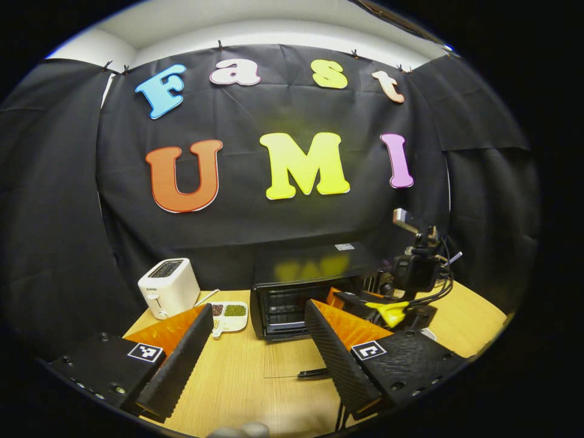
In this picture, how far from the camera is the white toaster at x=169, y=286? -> The depth is 39.9 centimeters.
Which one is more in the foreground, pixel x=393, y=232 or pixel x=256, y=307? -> That would be pixel x=256, y=307.
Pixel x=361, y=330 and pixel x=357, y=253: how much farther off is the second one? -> Looks like 39.7 centimeters.
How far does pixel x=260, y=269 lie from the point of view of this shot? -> Close to 43.6 centimeters.
